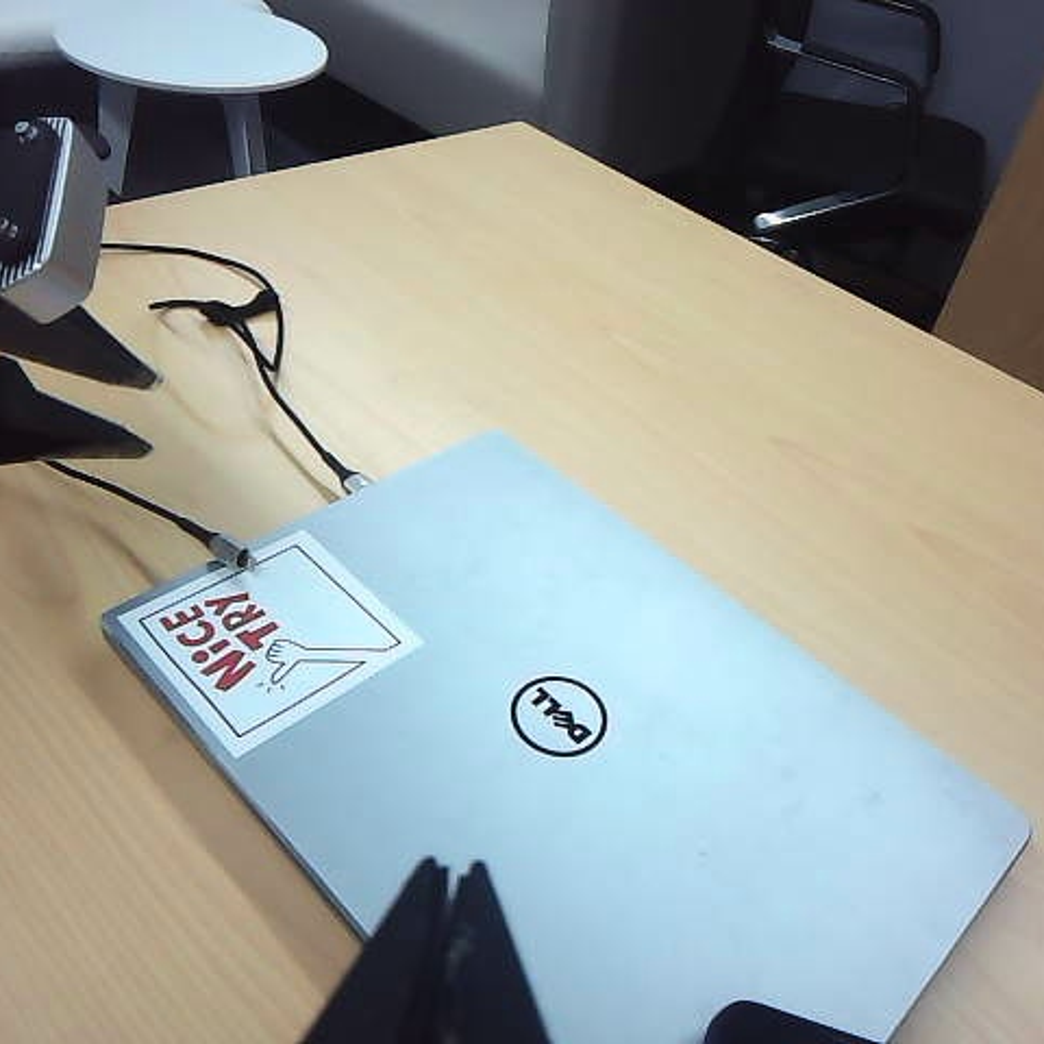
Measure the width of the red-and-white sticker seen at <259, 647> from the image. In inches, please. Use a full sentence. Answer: A grasp on the red-and-white sticker seen at <259, 647> requires a jaw opening of about 3.6 inches.
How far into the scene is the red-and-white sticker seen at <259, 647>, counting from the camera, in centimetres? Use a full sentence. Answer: The distance from the camera to the red-and-white sticker seen at <259, 647> is 41.1 centimetres.
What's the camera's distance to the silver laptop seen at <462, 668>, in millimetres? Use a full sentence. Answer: The silver laptop seen at <462, 668> appears at a camera distance of 418 millimetres.
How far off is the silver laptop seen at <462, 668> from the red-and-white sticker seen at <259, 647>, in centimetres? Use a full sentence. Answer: As the crow flies, the red-and-white sticker seen at <259, 647> to the silver laptop seen at <462, 668> is 8.4 centimetres.
